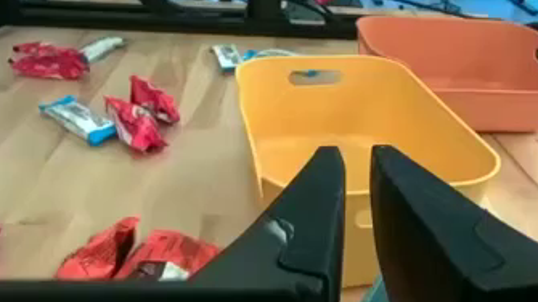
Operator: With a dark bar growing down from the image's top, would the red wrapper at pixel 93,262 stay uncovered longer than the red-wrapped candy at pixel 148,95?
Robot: yes
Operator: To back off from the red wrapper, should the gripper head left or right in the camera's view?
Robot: right
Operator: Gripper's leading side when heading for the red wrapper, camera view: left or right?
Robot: left
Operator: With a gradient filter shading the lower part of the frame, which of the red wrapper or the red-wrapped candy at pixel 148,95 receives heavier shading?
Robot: the red wrapper
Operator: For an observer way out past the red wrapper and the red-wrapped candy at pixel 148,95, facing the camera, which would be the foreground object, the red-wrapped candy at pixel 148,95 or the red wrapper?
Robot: the red-wrapped candy
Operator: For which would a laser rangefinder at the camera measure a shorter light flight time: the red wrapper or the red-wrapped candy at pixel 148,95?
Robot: the red wrapper
